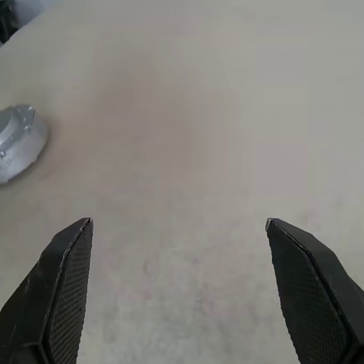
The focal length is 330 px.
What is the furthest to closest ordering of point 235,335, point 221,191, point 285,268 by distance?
point 221,191 → point 235,335 → point 285,268

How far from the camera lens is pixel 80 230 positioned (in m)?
0.093

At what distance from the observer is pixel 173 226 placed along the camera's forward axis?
0.656 ft

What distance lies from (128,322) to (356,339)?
0.431 ft

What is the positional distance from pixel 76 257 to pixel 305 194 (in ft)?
0.454

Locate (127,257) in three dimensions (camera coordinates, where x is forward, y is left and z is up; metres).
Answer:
(0.197, 0.034, -0.046)

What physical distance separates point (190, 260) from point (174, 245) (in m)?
0.014

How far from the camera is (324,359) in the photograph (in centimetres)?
7.4

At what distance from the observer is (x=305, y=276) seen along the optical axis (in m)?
0.082

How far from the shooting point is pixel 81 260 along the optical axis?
8.8cm

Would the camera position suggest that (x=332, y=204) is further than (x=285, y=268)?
Yes

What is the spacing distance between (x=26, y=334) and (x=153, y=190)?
0.165 metres

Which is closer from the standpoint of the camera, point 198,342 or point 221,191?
point 198,342

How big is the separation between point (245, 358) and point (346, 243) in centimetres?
7.1

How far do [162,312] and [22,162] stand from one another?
0.645 ft

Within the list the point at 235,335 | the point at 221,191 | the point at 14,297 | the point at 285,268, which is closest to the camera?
the point at 14,297

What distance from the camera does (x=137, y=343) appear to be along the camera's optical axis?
163 millimetres

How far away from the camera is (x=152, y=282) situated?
18.2cm

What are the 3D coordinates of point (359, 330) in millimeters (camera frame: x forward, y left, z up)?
(66, -34, -29)

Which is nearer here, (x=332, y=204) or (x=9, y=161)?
(x=332, y=204)

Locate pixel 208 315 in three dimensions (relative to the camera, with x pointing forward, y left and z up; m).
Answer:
(0.162, -0.013, -0.066)

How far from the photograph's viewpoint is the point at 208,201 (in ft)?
0.666

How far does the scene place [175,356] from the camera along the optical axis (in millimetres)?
155
